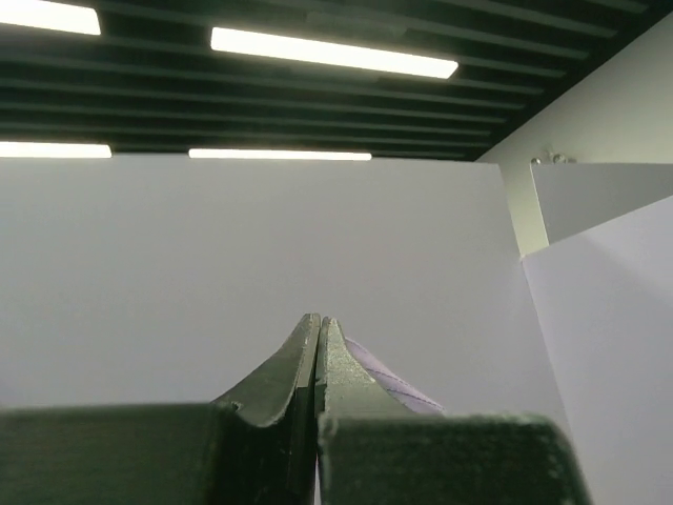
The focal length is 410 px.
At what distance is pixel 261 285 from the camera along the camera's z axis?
874 mm

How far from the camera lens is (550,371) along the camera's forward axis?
101.4cm

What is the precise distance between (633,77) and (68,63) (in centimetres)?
391.2

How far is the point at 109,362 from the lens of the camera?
2.480ft

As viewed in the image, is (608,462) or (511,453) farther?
(608,462)

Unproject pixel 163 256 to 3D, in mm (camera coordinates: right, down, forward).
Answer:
(-373, 0, 848)

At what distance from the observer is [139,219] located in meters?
0.86

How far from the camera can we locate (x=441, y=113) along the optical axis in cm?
367.0

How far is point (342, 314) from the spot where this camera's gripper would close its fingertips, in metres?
0.75

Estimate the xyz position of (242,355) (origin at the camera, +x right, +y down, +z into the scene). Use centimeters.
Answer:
(-20.1, 19.8, 81.7)

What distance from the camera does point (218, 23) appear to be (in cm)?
251.3

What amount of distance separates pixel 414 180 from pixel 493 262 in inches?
11.69

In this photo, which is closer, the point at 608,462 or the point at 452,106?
the point at 608,462

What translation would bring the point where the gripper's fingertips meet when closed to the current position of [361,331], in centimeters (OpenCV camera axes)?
(4.7, 14.0, 74.0)

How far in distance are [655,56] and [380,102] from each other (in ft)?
6.59

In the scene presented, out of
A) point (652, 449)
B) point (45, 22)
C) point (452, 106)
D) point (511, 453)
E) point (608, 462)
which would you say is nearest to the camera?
point (511, 453)

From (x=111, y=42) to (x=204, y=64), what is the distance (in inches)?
22.37

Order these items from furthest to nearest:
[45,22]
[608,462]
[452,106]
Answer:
[452,106] → [45,22] → [608,462]

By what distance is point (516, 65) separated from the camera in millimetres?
3233

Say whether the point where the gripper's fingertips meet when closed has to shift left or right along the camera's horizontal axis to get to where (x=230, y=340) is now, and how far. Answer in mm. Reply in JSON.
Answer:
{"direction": "left", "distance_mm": 217}

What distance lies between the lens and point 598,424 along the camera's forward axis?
0.94m

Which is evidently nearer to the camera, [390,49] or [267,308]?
[267,308]

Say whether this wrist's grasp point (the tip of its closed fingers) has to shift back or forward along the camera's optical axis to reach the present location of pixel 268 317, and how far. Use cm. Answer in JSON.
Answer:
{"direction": "forward", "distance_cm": 70.7}

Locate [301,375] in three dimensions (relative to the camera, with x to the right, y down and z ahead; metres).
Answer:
(-0.009, 0.026, 0.090)

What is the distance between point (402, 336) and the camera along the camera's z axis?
0.91 metres

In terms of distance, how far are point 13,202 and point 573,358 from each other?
4.209 feet

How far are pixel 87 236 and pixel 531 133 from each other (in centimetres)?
394.5
